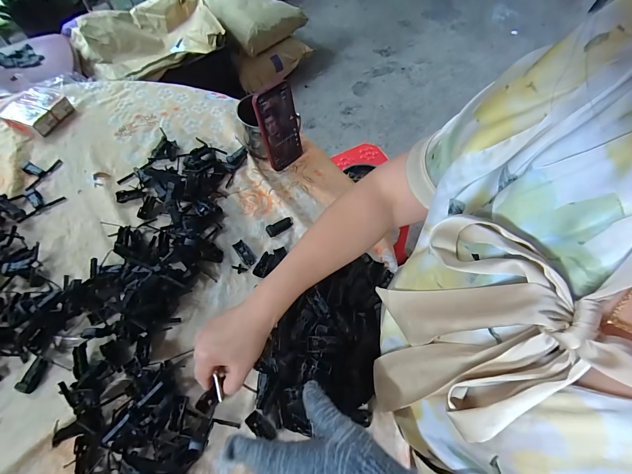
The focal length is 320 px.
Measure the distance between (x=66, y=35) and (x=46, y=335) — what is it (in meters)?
1.779

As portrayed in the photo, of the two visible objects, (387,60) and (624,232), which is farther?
(387,60)

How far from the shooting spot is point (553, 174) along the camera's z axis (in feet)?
0.635

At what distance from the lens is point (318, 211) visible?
601 mm

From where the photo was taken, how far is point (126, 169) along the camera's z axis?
648 mm

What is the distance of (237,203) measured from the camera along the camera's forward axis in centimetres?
61.0

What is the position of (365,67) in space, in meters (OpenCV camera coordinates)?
(0.333, -1.140, 2.125)

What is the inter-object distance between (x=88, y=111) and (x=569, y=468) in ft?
3.137

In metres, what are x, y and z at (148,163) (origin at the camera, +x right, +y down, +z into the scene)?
(-0.342, -0.149, 0.645)

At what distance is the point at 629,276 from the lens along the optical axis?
159mm

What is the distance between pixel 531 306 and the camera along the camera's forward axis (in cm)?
18.0

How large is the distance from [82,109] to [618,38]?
0.923 metres

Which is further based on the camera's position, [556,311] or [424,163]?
[424,163]

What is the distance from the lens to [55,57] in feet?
4.941

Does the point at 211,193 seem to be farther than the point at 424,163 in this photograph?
Yes

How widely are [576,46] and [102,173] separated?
736mm

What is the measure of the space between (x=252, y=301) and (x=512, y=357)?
24.6 centimetres

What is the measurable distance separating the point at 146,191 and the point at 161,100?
26.8 cm

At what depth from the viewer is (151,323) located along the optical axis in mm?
462

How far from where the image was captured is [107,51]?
161.6cm

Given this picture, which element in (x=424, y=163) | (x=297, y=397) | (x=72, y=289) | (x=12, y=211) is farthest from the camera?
(x=12, y=211)

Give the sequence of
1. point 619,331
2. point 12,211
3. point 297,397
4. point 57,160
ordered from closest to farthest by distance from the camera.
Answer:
point 619,331, point 297,397, point 12,211, point 57,160

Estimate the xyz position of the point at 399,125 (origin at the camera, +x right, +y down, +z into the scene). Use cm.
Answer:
(49.1, -65.9, 186.6)
